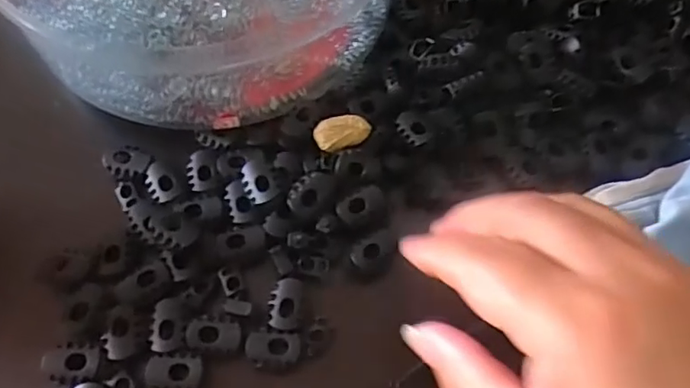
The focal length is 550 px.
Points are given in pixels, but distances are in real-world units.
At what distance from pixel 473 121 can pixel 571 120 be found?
4.8 cm

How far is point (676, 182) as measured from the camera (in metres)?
0.254

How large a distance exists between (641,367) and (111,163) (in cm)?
22.2

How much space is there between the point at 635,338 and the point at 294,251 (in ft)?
0.456

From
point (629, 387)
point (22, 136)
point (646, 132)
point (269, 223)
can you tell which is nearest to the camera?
point (629, 387)

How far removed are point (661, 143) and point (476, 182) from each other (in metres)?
0.092

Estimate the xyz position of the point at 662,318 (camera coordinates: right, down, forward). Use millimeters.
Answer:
(77, 30, 134)

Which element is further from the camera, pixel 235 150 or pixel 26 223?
pixel 26 223

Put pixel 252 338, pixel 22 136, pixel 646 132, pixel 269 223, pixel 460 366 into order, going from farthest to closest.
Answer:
pixel 22 136 > pixel 646 132 > pixel 269 223 > pixel 252 338 > pixel 460 366

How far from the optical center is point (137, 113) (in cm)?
25.3

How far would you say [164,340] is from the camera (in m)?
0.219

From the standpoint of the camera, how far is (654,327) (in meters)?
0.133

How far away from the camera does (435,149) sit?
262mm

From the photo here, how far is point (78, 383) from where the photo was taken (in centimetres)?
21.1

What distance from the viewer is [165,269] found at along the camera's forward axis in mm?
231

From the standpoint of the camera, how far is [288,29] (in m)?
0.271

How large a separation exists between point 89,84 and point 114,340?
115 mm

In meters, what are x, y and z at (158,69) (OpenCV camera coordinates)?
(-0.081, -0.054, 0.238)

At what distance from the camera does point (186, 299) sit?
229 mm

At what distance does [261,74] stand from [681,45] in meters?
0.223

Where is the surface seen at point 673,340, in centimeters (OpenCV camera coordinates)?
(7.8, 3.5, 13.1)

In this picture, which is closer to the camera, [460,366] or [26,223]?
[460,366]

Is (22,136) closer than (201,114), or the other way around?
(201,114)
